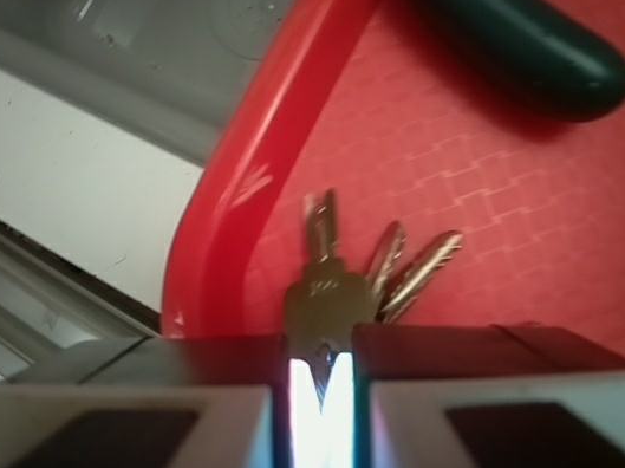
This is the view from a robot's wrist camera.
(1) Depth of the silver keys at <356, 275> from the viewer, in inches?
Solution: 4.0 inches from the camera.
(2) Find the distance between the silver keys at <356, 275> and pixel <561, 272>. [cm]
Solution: Best guess: 5.5 centimetres.
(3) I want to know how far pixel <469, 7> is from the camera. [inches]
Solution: 3.6 inches, roughly.
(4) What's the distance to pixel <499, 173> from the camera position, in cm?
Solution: It's about 10.5 centimetres away.
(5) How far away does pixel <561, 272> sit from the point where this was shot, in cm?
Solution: It's roughly 10.2 centimetres from the lens.
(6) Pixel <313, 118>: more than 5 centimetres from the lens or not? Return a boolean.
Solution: True
